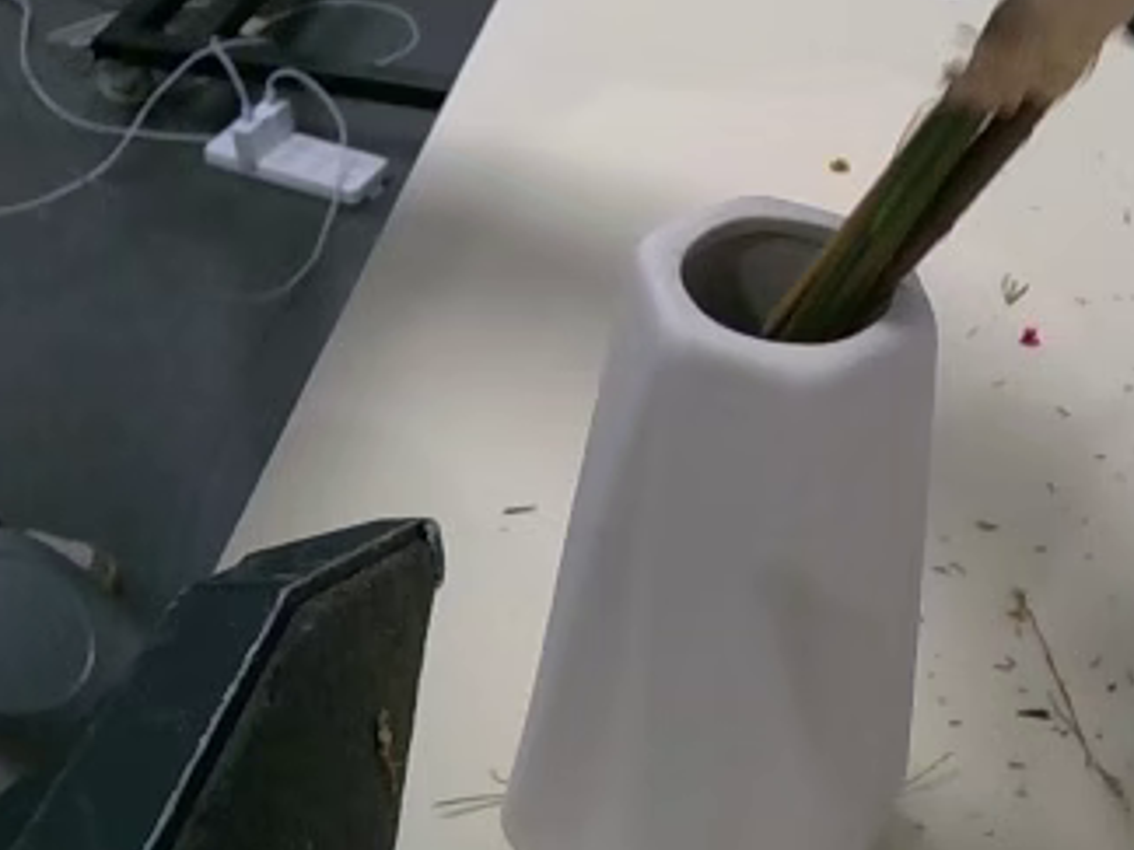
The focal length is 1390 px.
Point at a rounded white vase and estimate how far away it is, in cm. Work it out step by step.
Location: (708, 774)
Edge pixels: (560, 561), (914, 643)
Size in the image = sqrt((914 - 560)^2 + (643 - 561)^2) = 363 px
Physical size ≈ 5.6 cm
Depth = focal length * physical size / size in the image = 1390 * 5.6 / 363 = 21.4 cm
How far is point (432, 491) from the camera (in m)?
0.34
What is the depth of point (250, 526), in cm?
32.7
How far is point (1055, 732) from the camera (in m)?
0.31
